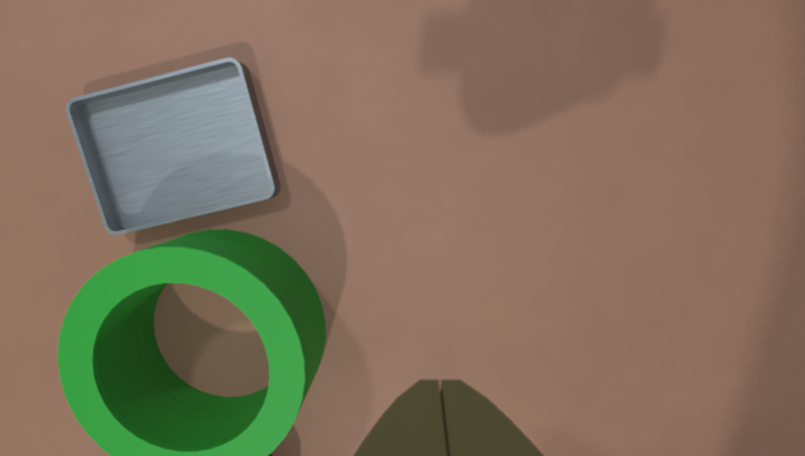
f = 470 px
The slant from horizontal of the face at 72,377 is 0 deg.
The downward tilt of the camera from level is 81 deg.
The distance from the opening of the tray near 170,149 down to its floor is 0.4 inches.
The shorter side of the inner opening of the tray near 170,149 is 2.5 inches.
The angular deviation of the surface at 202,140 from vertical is 90 deg.
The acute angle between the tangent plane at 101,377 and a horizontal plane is 90 deg.
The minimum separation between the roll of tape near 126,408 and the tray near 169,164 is 0.3 inches.
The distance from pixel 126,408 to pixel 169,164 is 4.5 inches.
